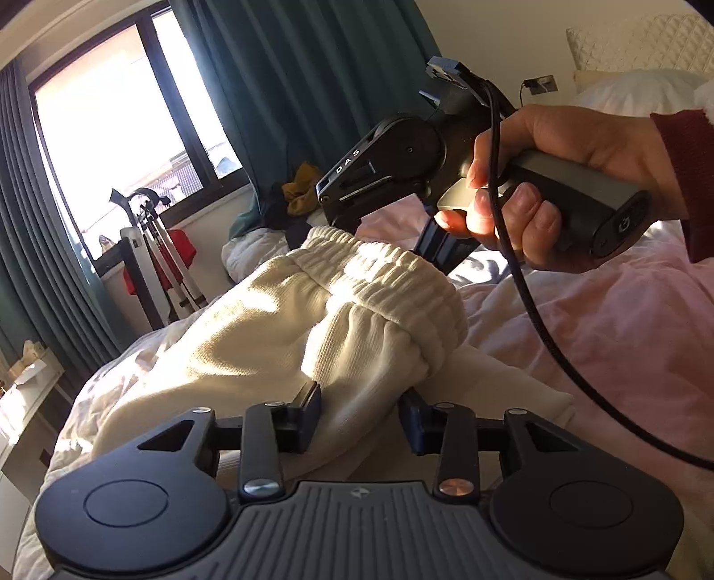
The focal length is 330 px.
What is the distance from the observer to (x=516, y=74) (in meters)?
1.294

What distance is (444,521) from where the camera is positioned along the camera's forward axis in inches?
1.94

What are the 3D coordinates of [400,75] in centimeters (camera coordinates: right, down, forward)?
(22.7, -137.2, 158.9)

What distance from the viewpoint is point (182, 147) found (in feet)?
4.812

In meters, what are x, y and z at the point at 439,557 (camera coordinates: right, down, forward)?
(0.013, 0.040, 0.041)

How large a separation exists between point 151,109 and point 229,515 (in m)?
2.050

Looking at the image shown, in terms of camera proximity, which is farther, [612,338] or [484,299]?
[484,299]

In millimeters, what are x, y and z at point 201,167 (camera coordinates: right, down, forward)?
(-862, -758, 1520)

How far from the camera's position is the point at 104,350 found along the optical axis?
4.439 feet

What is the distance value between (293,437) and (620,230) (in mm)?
152

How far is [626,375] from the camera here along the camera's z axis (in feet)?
0.560

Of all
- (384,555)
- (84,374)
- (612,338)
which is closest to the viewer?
(384,555)

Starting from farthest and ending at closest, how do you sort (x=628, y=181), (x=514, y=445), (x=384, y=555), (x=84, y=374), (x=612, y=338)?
(x=84, y=374)
(x=612, y=338)
(x=628, y=181)
(x=514, y=445)
(x=384, y=555)

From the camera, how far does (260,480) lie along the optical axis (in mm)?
61

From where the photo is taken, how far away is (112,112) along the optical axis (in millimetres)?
1209

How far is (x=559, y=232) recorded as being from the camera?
128 mm

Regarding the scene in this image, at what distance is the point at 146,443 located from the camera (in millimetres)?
68

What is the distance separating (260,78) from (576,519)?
1.785m

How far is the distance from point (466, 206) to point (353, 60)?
1840 millimetres

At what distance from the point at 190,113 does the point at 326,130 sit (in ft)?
2.536

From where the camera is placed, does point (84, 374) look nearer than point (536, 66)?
No

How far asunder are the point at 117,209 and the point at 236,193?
71.7 centimetres

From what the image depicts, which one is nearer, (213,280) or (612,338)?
(612,338)
